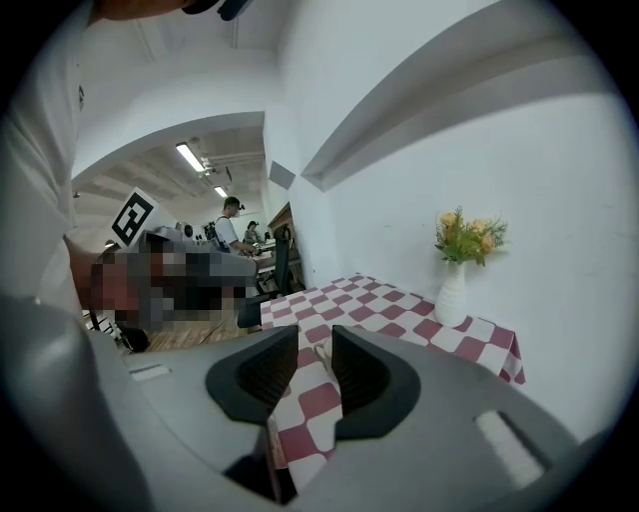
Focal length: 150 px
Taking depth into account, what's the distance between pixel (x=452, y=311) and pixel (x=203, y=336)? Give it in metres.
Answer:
2.46
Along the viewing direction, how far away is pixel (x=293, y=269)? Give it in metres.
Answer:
3.01
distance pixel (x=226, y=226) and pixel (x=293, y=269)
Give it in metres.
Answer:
1.54
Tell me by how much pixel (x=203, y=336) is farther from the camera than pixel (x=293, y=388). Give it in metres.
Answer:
1.28
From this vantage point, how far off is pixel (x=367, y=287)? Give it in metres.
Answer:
0.72
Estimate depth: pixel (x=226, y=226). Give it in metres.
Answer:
1.83
